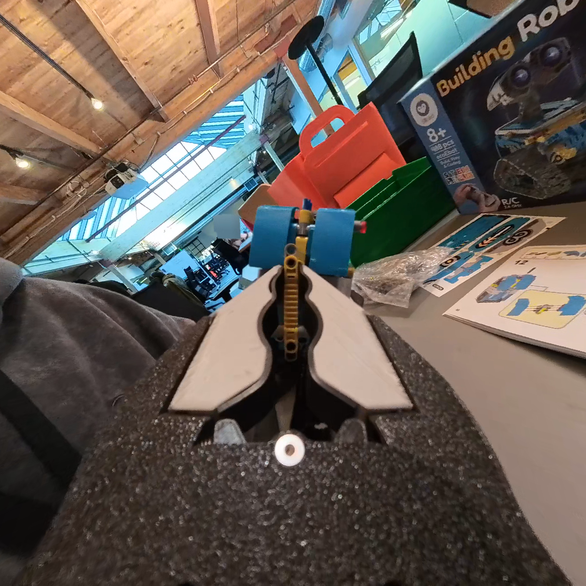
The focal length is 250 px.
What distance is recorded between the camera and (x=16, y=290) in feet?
0.843

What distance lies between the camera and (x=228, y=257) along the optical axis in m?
3.400

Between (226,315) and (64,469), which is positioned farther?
(64,469)

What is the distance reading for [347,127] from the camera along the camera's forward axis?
616 mm

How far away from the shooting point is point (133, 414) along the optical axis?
0.062 m

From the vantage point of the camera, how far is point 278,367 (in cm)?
17.4

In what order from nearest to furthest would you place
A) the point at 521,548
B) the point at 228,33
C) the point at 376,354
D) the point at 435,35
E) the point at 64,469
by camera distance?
the point at 521,548 < the point at 376,354 < the point at 64,469 < the point at 435,35 < the point at 228,33

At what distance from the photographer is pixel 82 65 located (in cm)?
285.7

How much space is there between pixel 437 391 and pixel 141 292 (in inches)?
59.49

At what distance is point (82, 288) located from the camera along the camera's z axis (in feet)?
1.119

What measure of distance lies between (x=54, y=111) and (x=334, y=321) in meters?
4.850

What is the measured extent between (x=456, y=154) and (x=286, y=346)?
420mm

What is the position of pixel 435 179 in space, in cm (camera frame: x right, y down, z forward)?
(26.4, -21.1, 45.8)

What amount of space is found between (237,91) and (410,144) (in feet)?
15.383

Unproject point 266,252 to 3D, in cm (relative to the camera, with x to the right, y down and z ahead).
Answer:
(-1.8, -2.7, 16.3)

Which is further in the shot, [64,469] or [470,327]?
[470,327]

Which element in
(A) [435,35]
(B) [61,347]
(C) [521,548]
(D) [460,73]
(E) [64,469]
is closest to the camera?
(C) [521,548]

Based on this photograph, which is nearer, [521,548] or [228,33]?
[521,548]

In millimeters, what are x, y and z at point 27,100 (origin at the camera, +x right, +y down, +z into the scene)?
(-3034, -2195, 2805)

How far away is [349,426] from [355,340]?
0.031 meters

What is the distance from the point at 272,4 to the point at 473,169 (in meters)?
5.626

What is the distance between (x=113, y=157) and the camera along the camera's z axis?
4073mm

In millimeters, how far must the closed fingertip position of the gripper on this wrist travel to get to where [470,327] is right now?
220

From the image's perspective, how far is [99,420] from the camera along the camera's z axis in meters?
0.230

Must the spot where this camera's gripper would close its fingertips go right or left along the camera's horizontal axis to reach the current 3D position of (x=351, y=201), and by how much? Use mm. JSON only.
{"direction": "right", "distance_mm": 156}

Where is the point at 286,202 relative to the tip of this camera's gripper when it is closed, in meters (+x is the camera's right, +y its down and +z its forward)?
(-0.023, -0.296, 0.693)

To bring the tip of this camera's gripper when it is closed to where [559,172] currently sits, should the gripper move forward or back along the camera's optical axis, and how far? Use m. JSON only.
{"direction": "forward", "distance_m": 0.142}
